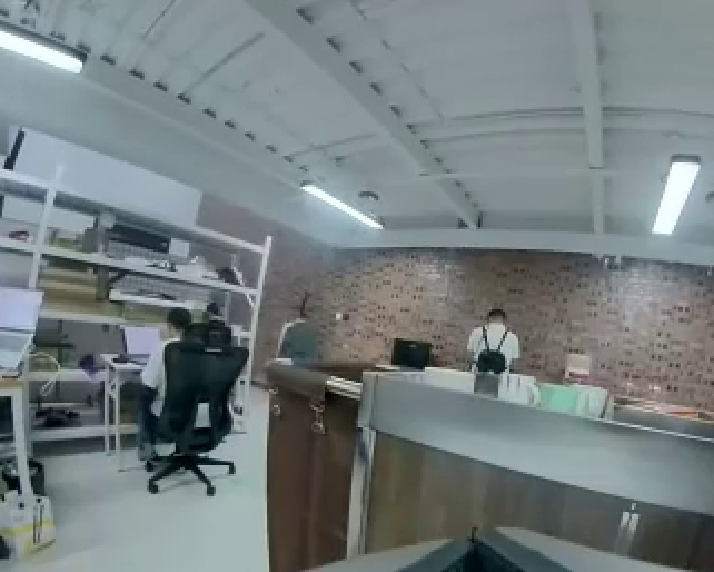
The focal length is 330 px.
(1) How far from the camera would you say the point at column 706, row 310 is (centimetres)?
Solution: Roughly 217.2 centimetres.
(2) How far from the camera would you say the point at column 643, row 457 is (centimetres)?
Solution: Roughly 21.3 centimetres.
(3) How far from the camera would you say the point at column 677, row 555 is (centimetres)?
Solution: Roughly 15.9 centimetres.
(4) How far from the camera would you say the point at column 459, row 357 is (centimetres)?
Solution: Roughly 372.1 centimetres.
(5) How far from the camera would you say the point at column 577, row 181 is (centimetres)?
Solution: Roughly 269.1 centimetres.
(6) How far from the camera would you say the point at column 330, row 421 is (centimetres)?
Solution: Roughly 52.7 centimetres.
